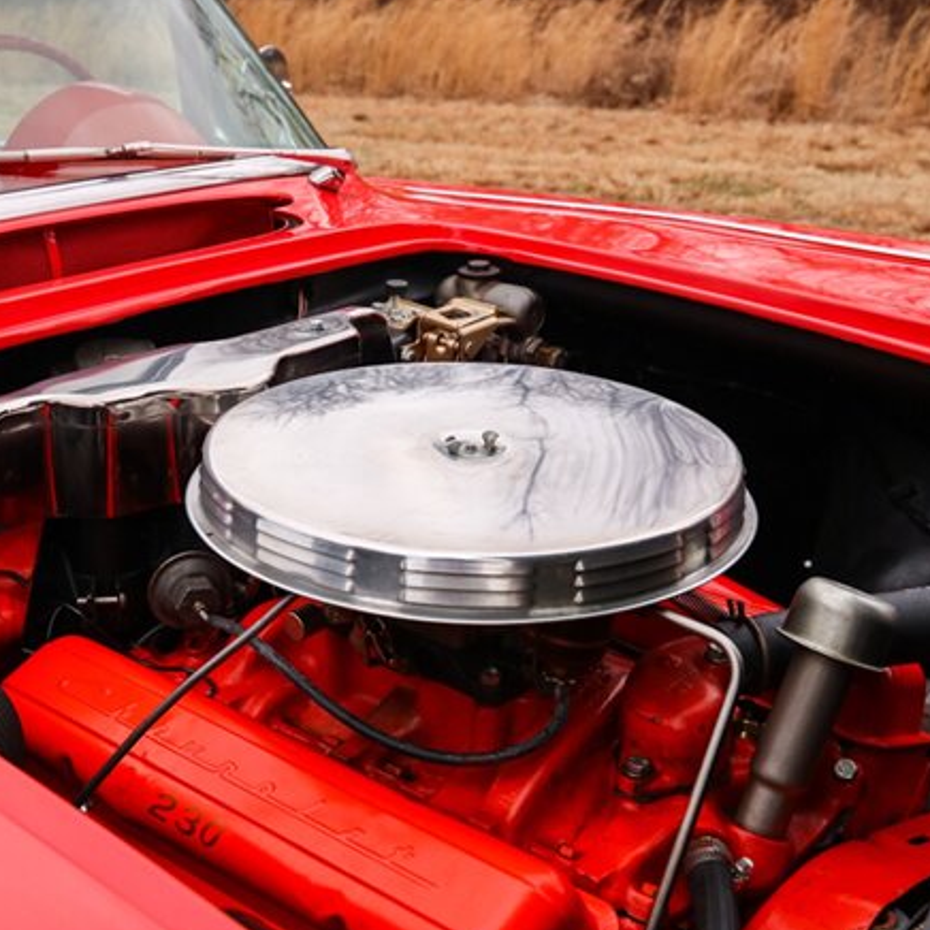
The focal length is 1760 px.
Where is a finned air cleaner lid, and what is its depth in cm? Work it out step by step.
Pixel: (472, 491)
Edges: (190, 483), (749, 504)
Size in the image = √((749 − 190)² + (504 − 483)²) = 559 px
Actual size ≈ 38.6 cm
Depth = focal length × actual size / size in the image = 1760 × 38.6 / 559 = 121.5 cm
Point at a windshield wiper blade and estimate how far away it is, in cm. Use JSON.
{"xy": [143, 156], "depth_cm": 184.5}
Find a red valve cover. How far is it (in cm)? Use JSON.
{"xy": [323, 847], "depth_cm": 119.6}
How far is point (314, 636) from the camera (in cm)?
139.7
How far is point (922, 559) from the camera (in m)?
1.574
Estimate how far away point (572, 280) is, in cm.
180.5
